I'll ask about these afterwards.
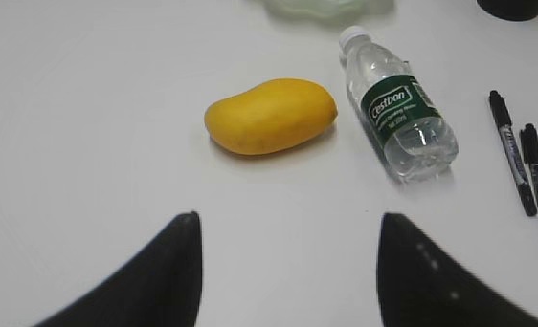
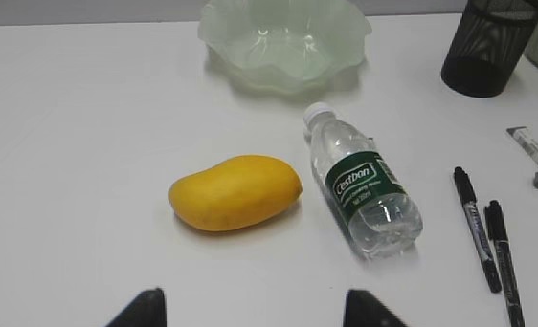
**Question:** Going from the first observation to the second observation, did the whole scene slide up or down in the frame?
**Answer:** down

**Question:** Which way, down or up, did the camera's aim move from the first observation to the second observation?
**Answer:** up

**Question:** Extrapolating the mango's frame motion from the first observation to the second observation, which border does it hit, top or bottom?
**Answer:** bottom

